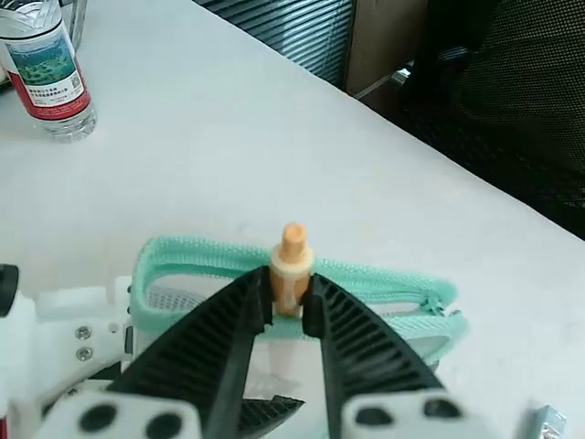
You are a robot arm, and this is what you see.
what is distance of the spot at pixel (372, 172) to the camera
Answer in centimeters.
46.1 centimetres
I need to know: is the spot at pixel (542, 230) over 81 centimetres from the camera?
nope
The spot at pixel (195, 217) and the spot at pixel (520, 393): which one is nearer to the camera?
the spot at pixel (520, 393)
